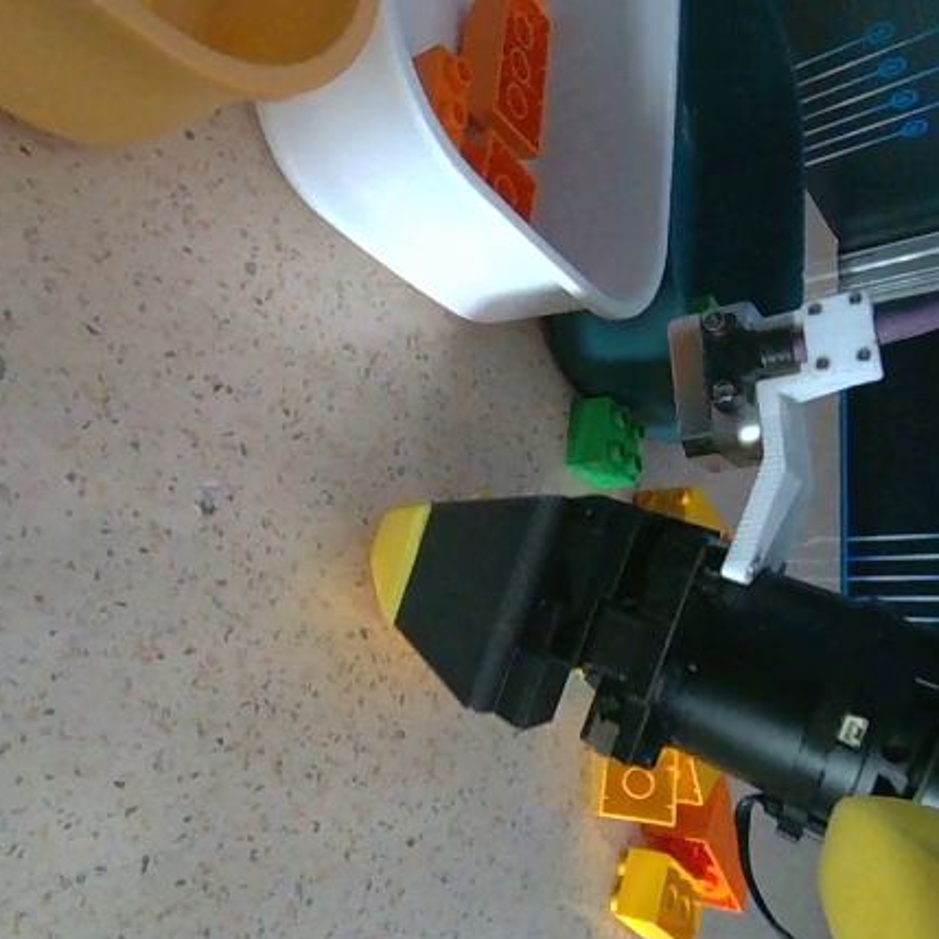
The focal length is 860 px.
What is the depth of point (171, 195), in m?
0.23
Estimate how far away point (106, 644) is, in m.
0.21
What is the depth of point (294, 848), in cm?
24.8
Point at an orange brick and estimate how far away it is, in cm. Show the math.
Location: (443, 71)
Endpoints: (433, 49), (465, 123)
Size in pixels = √((465 − 433)² + (123 − 49)²) = 81 px
Real size ≈ 2.6 cm
Depth = focal length × real size ÷ size in pixels = 860 × 2.6 ÷ 81 = 27.6 cm
